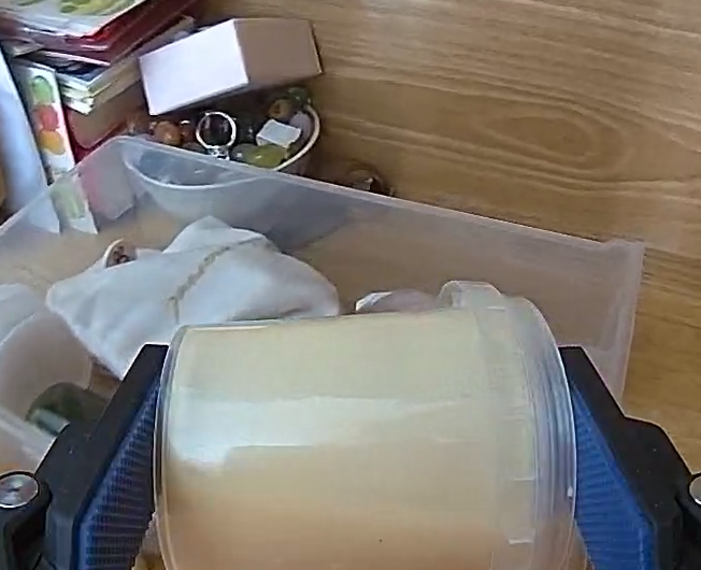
Report the depth difference of the surface at <540, 58> with respect to the surface at <130, 285>.
A: 0.3 inches
B: 2.8 inches
C: 1.3 inches
D: 0.6 inches
B
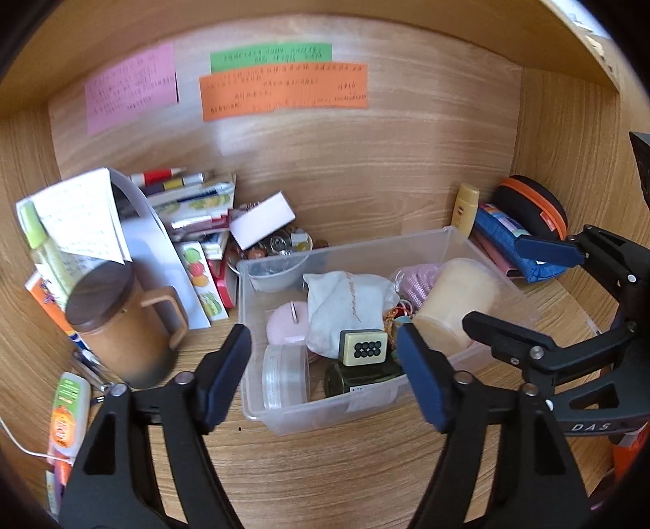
Report the depth difference of the surface at <186, 195> with respect to the surface at <262, 461>.
A: 5.2 inches
B: 9.1 inches
C: 2.9 inches
D: 16.1 inches
C
